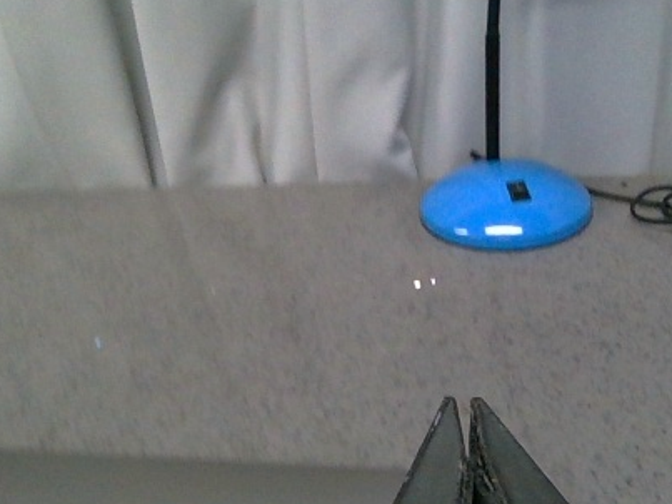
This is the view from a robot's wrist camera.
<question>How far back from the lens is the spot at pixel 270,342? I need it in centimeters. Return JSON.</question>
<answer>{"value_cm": 44.4}</answer>
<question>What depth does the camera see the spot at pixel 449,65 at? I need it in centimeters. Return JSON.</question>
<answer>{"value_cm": 59.3}</answer>
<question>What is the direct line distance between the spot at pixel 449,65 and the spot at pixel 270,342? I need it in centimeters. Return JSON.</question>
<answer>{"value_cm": 30.8}</answer>
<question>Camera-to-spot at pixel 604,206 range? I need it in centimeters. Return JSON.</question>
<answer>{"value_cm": 55.0}</answer>
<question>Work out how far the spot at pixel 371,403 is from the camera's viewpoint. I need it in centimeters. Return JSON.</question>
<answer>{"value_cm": 37.7}</answer>
